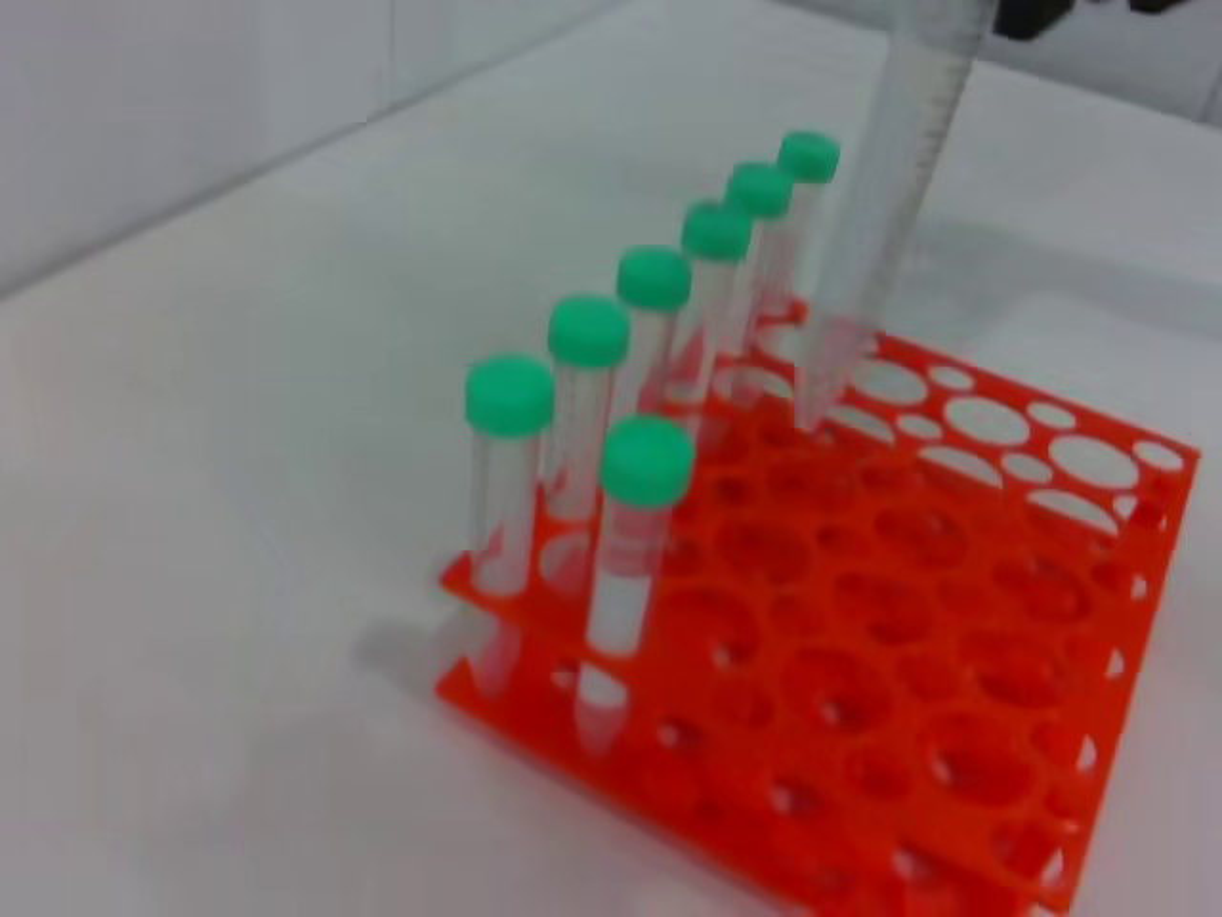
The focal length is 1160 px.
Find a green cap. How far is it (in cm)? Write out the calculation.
Position in the image: (652, 453)
Edges: (639, 508), (657, 418)
Apparent size = sqrt((657 - 639)^2 + (508 - 418)^2) = 92 px
Physical size ≈ 2.1 cm
Depth = focal length * physical size / apparent size = 1160 * 2.1 / 92 = 26.5 cm
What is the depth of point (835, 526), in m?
0.35
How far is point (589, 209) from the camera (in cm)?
57.6
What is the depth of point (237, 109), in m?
0.53
